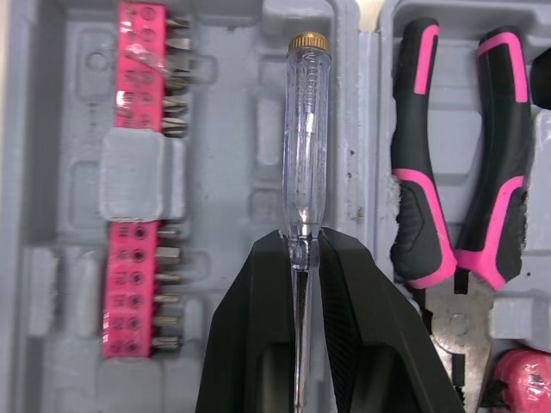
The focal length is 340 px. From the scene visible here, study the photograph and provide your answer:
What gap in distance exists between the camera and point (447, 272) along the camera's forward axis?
11.7 cm

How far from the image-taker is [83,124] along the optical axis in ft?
0.416

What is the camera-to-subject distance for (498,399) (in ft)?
0.412

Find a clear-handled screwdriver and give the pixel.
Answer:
[303, 155]

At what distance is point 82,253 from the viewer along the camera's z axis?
4.60 inches

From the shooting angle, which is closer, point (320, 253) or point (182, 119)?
point (320, 253)

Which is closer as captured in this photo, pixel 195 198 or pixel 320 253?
pixel 320 253

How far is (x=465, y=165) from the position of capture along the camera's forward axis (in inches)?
5.17

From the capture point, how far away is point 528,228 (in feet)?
0.405

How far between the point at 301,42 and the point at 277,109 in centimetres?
2.6

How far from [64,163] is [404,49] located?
5.26 inches

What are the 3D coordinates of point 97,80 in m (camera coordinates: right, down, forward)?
(-0.068, -0.049, 0.128)

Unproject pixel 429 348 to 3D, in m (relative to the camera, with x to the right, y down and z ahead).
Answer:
(0.028, 0.025, 0.060)

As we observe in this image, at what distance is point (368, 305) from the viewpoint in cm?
6.4

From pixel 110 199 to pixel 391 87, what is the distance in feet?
0.345

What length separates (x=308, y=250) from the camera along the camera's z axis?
0.100 meters

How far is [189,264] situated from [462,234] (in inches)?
4.09
